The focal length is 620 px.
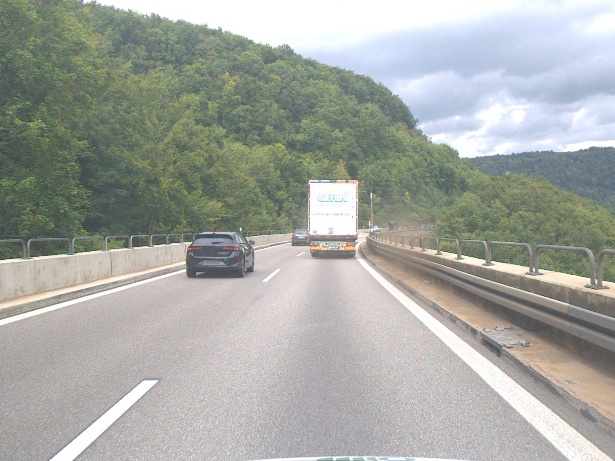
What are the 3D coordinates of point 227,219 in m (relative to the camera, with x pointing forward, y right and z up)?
(53.17, -6.78, 0.92)

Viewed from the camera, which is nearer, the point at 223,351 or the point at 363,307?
the point at 223,351

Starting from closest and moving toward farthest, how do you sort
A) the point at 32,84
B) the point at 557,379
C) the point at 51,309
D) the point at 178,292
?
the point at 557,379
the point at 51,309
the point at 178,292
the point at 32,84

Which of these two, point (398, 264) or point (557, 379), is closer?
point (557, 379)

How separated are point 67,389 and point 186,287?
33.3ft

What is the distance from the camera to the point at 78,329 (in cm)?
947

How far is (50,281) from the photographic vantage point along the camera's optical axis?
547 inches

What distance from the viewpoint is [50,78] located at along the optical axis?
2534cm

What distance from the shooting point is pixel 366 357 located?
7343 millimetres

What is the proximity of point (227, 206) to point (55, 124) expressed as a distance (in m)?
28.1

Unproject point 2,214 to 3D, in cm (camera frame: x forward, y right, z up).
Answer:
(2711, -1304, 66)

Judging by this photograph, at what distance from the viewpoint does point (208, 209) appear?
42.5m

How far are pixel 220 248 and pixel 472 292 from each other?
28.1 ft

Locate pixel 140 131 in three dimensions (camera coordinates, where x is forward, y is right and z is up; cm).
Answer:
(5077, -1348, 761)

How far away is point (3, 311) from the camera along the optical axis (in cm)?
1064

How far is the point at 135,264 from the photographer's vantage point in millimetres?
20146

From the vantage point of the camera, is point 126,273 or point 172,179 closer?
point 126,273

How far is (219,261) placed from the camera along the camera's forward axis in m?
17.7

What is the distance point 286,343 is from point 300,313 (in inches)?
119

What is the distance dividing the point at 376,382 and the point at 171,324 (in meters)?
4.72

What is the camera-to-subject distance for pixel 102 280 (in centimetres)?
1649

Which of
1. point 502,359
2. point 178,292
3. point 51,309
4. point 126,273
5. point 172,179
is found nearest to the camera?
point 502,359

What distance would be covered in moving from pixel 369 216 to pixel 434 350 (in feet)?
175
